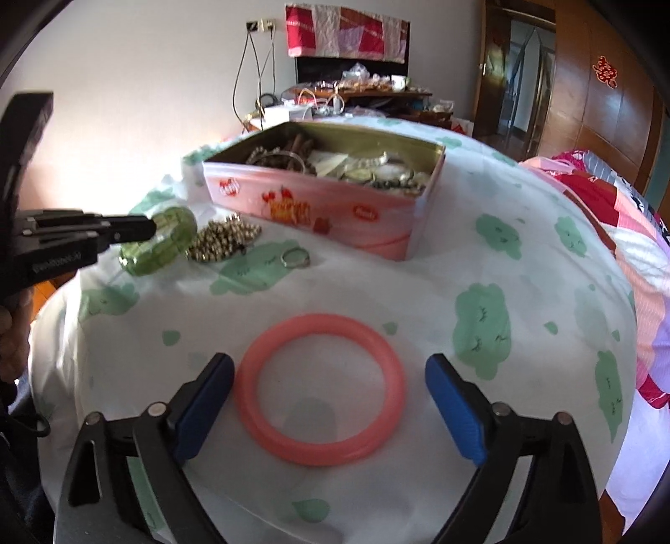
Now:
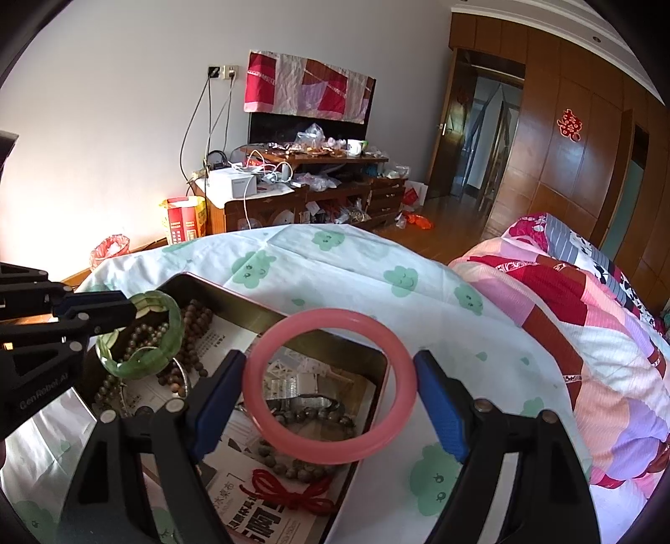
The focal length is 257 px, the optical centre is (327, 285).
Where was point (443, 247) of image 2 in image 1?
hidden
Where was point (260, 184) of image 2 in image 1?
[315, 116]
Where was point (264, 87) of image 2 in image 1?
[304, 34]
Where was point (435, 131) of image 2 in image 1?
[475, 71]
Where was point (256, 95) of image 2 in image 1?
[298, 41]
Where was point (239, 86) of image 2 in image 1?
[279, 36]
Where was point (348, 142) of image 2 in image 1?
[392, 78]
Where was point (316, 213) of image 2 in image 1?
hidden
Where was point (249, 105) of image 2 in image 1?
[293, 50]
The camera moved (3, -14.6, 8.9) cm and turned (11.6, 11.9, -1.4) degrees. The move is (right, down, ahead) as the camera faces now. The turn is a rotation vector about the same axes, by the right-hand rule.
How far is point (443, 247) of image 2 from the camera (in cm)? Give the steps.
Same point in image 1: hidden, so can't triangulate
Depth ≈ 194.5 cm
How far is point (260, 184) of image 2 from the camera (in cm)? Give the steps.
Same point in image 1: (315, 116)
Lens distortion: too large to triangulate
Depth ≈ 110.9 cm
